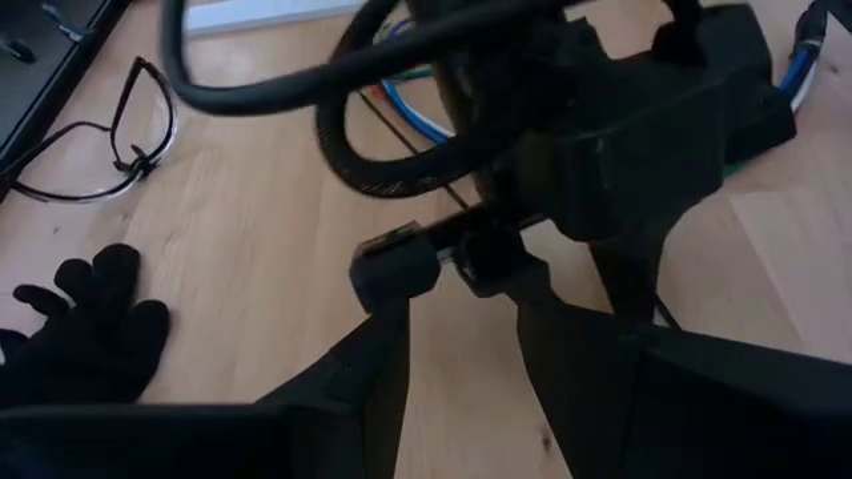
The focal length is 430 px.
the small black block at (394,266) distance (gripper tips)	2.1 inches.
